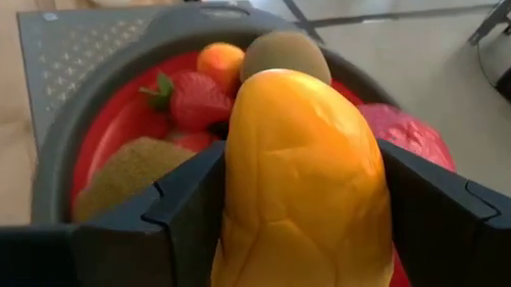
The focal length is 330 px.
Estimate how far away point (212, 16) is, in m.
0.215
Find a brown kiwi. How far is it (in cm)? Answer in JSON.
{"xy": [283, 50], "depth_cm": 17.9}
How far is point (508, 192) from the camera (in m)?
1.660
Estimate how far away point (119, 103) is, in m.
0.175
